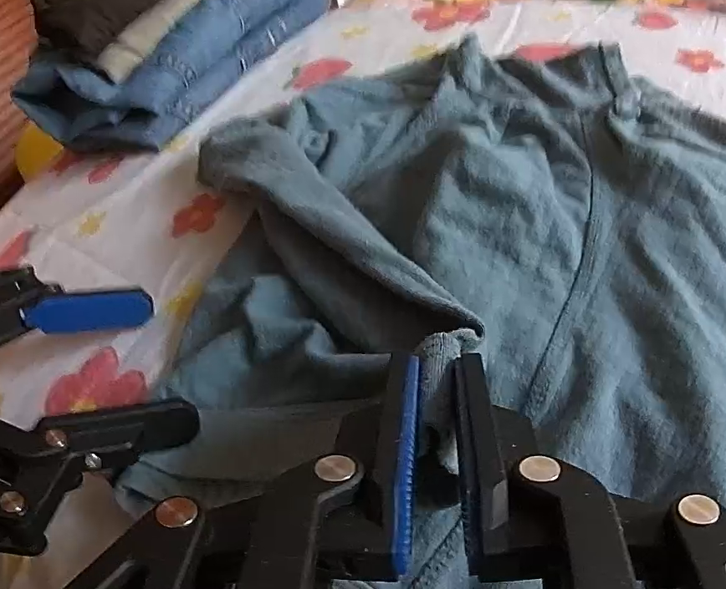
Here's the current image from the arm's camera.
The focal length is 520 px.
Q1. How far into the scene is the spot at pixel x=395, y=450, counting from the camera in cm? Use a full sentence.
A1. Along the camera's viewing axis, the spot at pixel x=395, y=450 is 9 cm out.

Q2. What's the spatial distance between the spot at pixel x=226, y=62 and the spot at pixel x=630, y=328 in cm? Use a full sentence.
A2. Measured point to point, the spot at pixel x=226, y=62 and the spot at pixel x=630, y=328 are 35 cm apart.

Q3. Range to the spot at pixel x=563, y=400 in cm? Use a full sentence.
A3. The camera's distance to the spot at pixel x=563, y=400 comes out to 14 cm.

